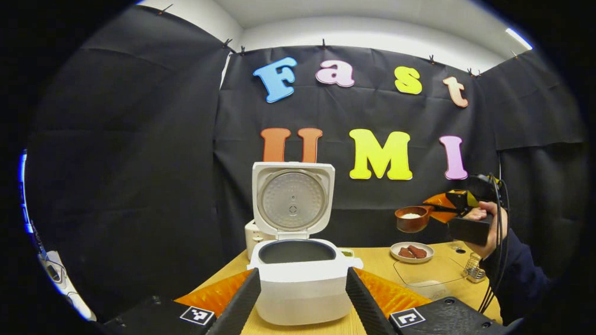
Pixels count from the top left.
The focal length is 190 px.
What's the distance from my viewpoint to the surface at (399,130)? 928 mm
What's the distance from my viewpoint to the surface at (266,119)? 1000 mm
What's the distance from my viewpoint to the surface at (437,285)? 336 mm
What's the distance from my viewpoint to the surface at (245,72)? 1054 mm
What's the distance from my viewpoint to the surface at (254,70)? 1051 mm
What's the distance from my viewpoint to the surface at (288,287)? 242 mm
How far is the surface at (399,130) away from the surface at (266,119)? 734 mm
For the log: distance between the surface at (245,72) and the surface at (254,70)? 59 mm
